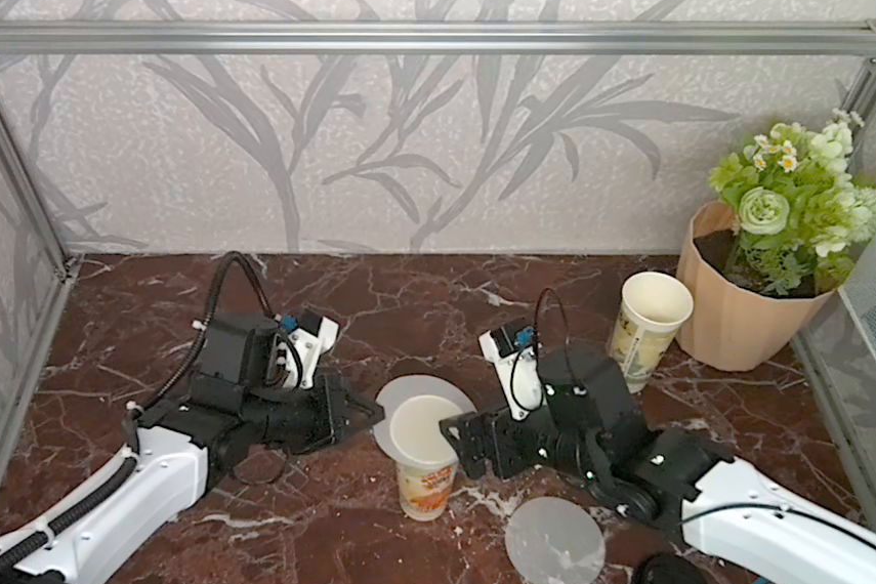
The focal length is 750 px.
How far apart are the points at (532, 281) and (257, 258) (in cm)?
44.8
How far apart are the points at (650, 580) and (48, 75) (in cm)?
100.3
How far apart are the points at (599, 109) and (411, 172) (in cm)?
28.8
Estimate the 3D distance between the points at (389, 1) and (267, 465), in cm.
61.8
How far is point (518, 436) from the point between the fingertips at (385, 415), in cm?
16.8
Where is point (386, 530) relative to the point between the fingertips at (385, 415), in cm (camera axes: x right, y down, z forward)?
0.1, 15.6, 11.1
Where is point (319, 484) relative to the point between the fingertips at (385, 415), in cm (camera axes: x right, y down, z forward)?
-8.6, 10.7, 14.7
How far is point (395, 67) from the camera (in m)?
1.019
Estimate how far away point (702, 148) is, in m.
1.125
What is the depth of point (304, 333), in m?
0.790
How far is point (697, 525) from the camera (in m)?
0.553
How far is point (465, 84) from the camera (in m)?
1.046
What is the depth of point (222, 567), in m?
0.906
